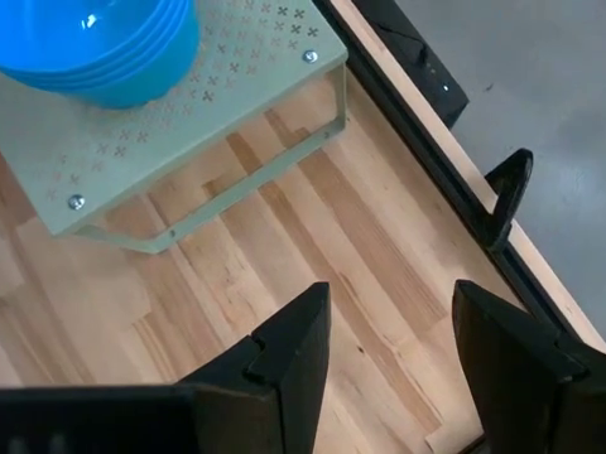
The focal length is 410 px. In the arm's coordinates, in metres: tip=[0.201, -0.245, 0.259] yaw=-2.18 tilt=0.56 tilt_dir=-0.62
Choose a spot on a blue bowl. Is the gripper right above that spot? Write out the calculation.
Blue bowl: pixel (39, 35)
Spot straight below the gripper: (365, 306)
Offset right in the image ≈ -0.191 m
Offset up in the image ≈ 0.150 m
Image right, in the arm's axes = (cos(yaw), sin(yaw)) = (cos(-2.18), sin(-2.18)) = (-0.572, -0.820)
Image up, in the arm's axes = (-sin(yaw), cos(yaw)) = (0.820, -0.572)
Move = offset right × image right + offset up × image up = -0.191 × (-0.572, -0.820) + 0.150 × (0.820, -0.572) = (0.232, 0.071) m
New position = tip + move = (0.201, -0.245) + (0.232, 0.071) = (0.433, -0.174) m
Distance to move = √(0.232² + 0.071²) = 0.243 m
Lined up (within 0.02 m)? 0.243 ≥ 0.02, so no
